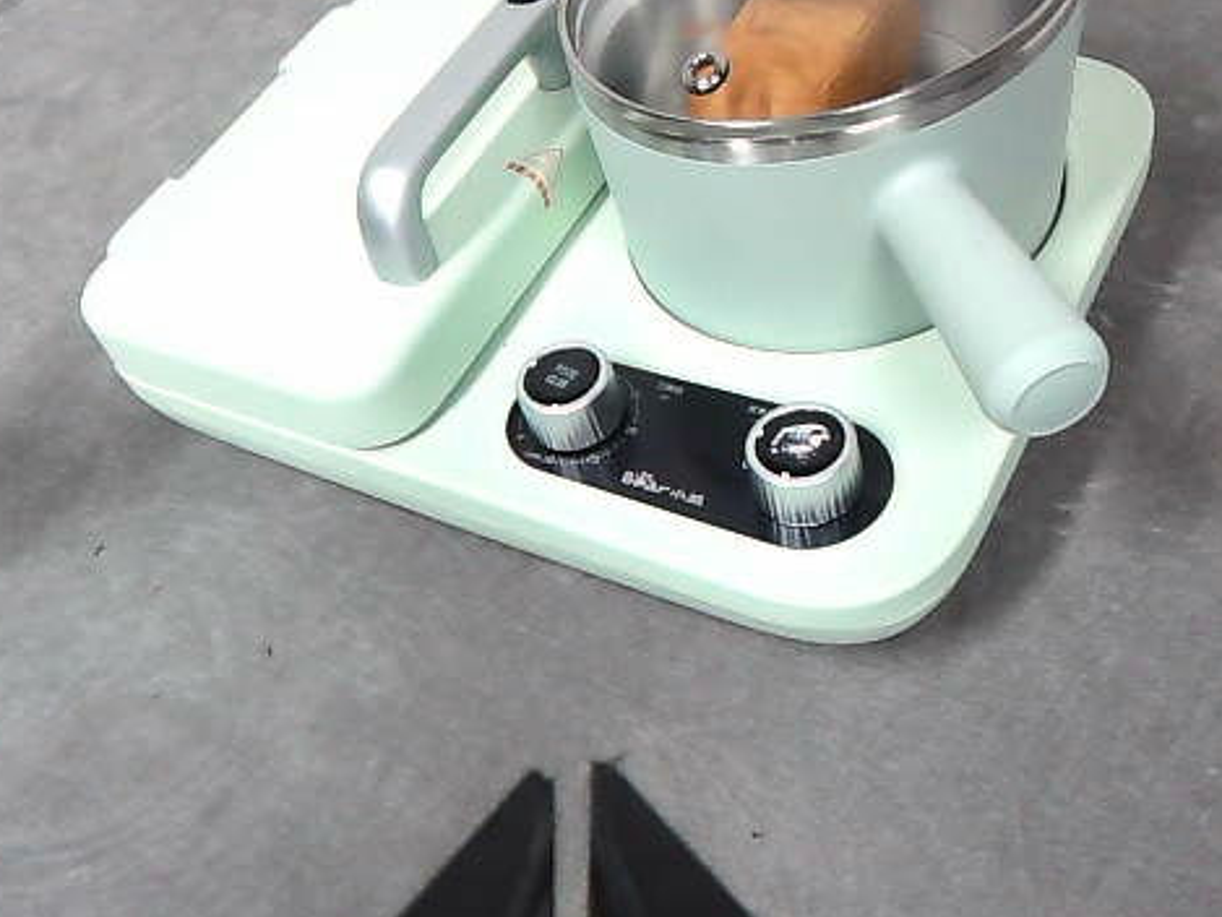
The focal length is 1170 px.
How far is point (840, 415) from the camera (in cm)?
34.7
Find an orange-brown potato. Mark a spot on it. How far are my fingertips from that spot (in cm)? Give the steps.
Where the fingertips would meet: at (575, 810), depth ≈ 12.3 cm
Orange-brown potato: at (824, 37), depth ≈ 35.1 cm
Forward = object depth - fingertip depth = 35.1 - 12.3 = 22.8 cm
Right of the fingertips ≈ 7.6 cm
Down from the fingertips ≈ -17.6 cm
Distance = √(forward² + right² + down²) = √(22.8² + 7.6² + (-17.6)²) = 29.8 cm
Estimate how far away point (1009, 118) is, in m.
0.328
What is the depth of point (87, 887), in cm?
41.0
